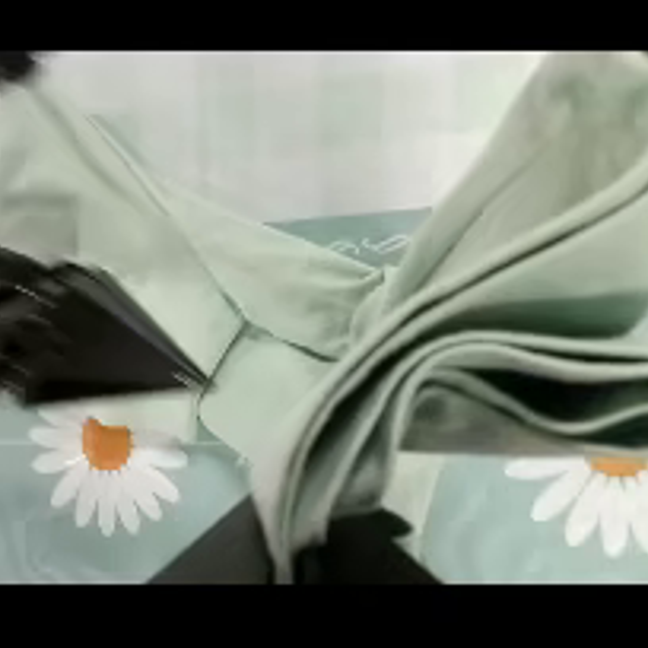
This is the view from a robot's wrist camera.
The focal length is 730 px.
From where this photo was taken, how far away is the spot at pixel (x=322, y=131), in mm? 448mm.
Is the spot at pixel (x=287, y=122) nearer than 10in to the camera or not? Nope.
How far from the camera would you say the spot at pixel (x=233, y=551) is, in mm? 141mm.
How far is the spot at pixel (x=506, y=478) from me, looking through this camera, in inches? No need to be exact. 17in.
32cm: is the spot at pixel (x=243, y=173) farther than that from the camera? Yep.
